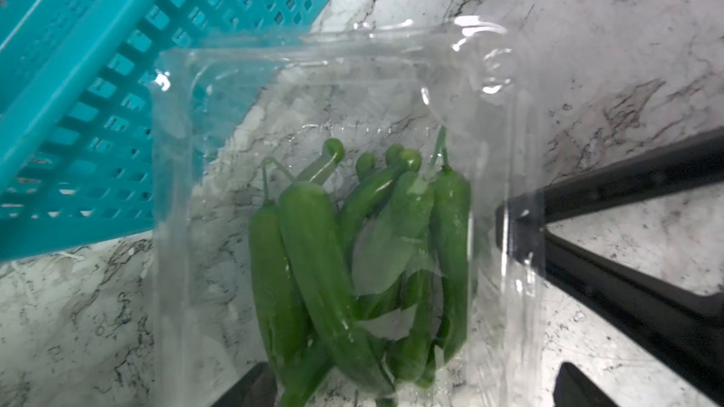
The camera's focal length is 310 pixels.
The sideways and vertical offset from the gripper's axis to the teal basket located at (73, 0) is 24.8 centimeters to the left and 10.9 centimeters up.
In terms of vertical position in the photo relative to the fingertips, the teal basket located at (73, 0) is further up.
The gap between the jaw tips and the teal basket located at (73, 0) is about 34.1 centimeters.
